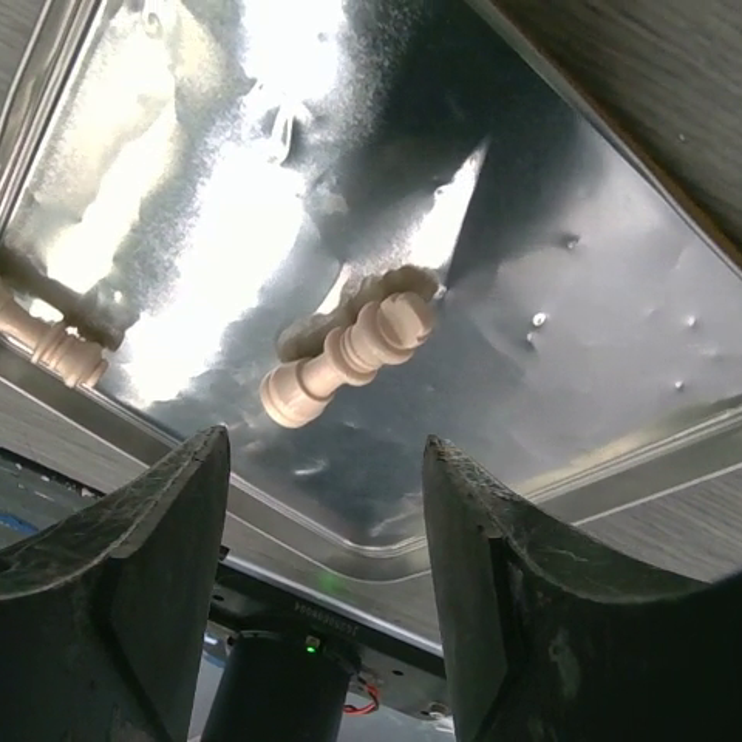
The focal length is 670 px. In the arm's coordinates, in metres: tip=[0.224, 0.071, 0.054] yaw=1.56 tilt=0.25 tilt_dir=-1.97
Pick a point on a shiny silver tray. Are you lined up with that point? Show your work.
Shiny silver tray: at (260, 150)
Spot straight below the gripper: (349, 357)
Error right in the picture ≈ -0.025 m
Error up in the picture ≈ 0.048 m
Picture right, in the arm's axes = (cos(yaw), sin(yaw)) = (cos(1.56), sin(1.56)) = (0.011, 1.000)
Picture up, in the arm's axes = (-sin(yaw), cos(yaw)) = (-1.000, 0.011)
Move = error right · picture right + error up · picture up = -0.025 · (0.011, 1.000) + 0.048 · (-1.000, 0.011) = (-0.048, -0.024) m
New position = tip + move = (0.224, 0.071) + (-0.048, -0.024) = (0.176, 0.047) m
Length of the move = √((-0.048)² + (-0.024)²) = 0.054 m
Lined up (within 0.02 m)? 0.054 ≥ 0.02, so no
